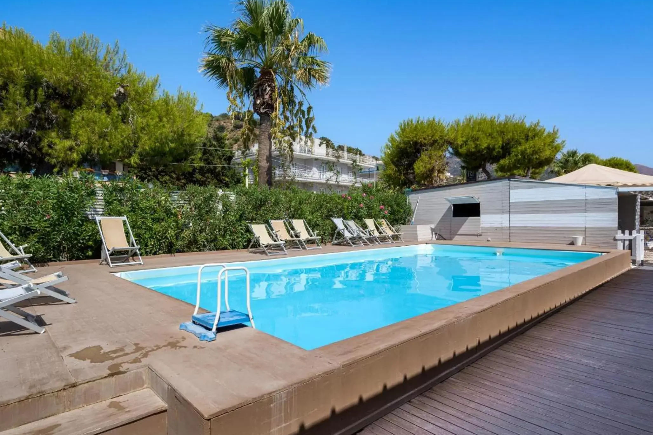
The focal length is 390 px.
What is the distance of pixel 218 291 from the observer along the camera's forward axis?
2.78 m

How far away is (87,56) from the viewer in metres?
14.8

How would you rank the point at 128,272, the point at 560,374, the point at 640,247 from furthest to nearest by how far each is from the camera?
the point at 640,247, the point at 128,272, the point at 560,374

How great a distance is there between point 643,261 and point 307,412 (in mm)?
11536

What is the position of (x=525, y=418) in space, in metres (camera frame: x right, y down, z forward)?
(1.26, 1.28, 2.49)

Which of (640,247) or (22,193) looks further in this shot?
(640,247)

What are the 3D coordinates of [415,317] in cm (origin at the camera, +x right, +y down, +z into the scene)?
(72, 82, 319)

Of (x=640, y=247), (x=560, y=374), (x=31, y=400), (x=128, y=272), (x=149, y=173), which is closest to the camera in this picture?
(x=31, y=400)

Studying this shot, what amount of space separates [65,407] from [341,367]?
145 centimetres

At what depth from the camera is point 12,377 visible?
202cm

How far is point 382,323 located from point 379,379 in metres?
2.85

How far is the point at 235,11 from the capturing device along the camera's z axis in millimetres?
11950

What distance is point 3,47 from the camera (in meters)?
13.1

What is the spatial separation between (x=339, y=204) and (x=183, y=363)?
37.6ft

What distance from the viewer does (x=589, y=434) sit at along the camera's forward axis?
2309 millimetres

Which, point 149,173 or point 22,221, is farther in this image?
point 149,173

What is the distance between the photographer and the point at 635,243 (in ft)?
33.6

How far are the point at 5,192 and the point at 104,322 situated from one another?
5.30 metres

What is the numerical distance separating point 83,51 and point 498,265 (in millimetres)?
16628

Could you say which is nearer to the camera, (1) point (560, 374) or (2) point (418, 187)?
(1) point (560, 374)

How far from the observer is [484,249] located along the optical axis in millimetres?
12930

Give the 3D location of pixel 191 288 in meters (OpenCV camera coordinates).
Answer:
(-2.27, 1.20, 6.32)

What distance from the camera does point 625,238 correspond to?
35.0 feet
